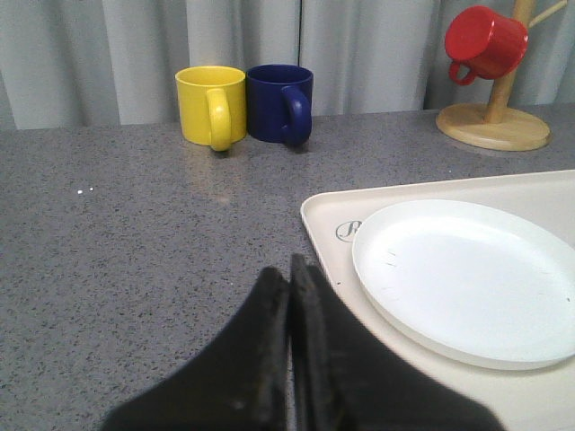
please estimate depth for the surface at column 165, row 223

422 millimeters

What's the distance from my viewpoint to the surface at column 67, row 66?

594 millimeters

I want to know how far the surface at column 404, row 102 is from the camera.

683 millimeters

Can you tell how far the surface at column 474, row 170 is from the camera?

527 millimeters

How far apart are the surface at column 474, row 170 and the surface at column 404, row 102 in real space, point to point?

198 millimeters

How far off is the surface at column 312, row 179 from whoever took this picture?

504 millimeters

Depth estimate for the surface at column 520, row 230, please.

394 millimeters

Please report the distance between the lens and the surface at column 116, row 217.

429 millimeters

